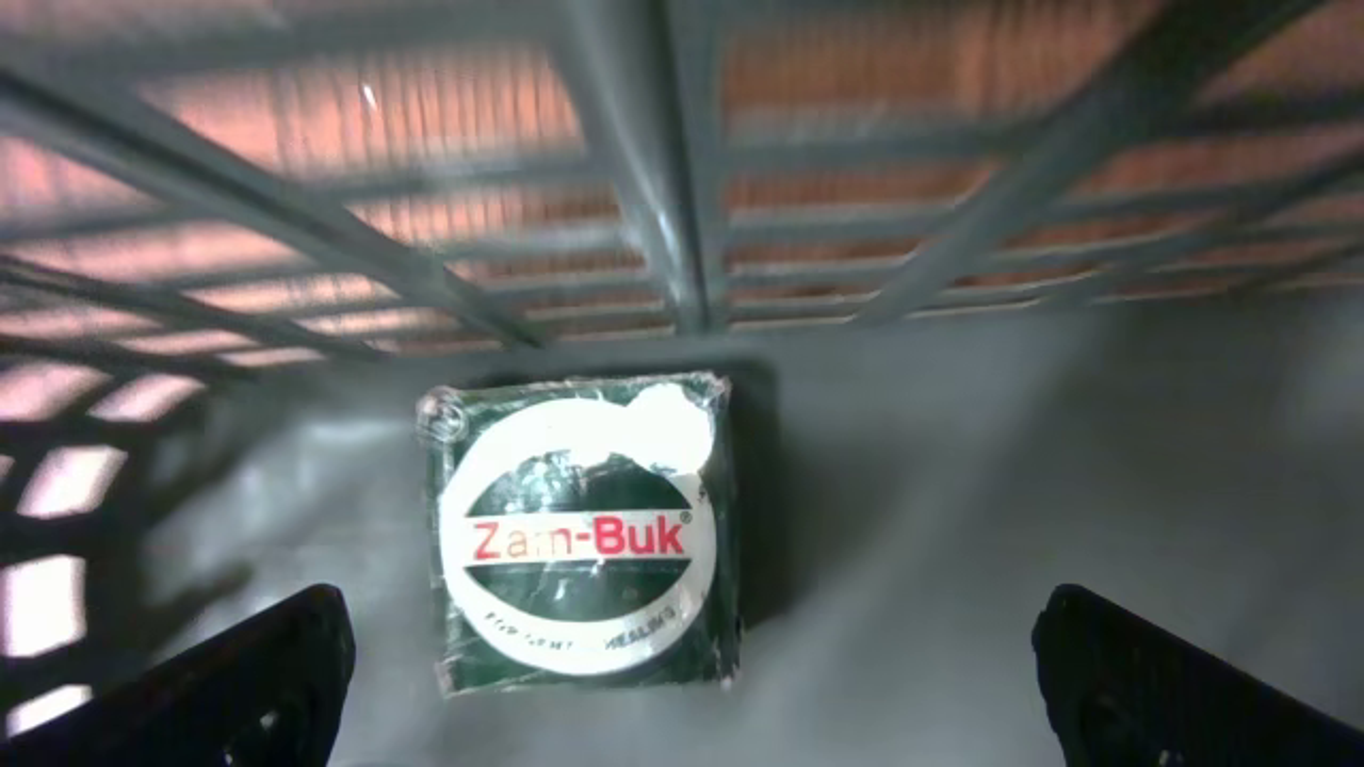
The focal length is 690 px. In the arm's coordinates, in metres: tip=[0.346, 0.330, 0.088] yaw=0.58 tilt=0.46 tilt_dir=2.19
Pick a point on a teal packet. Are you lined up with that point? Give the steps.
Teal packet: pixel (580, 480)
Spot straight below the gripper: (684, 554)
Offset right in the picture: about -0.021 m
Offset up in the picture: about 0.014 m
Picture right, in the arm's axes = (cos(yaw), sin(yaw)) = (cos(0.58), sin(0.58)) = (0.836, 0.548)
Picture up, in the arm's axes = (-sin(yaw), cos(yaw)) = (-0.548, 0.836)
Move = offset right * picture right + offset up * picture up = -0.021 * (0.836, 0.548) + 0.014 * (-0.548, 0.836) = (-0.025, 0.000) m
Target = tip + move = (0.346, 0.330) + (-0.025, 0.000) = (0.321, 0.330) m
Length of the move = sqrt((-0.025)^2 + 0.000^2) = 0.025 m
Lined up (within 0.02 m)? 0.025 >= 0.02, so no
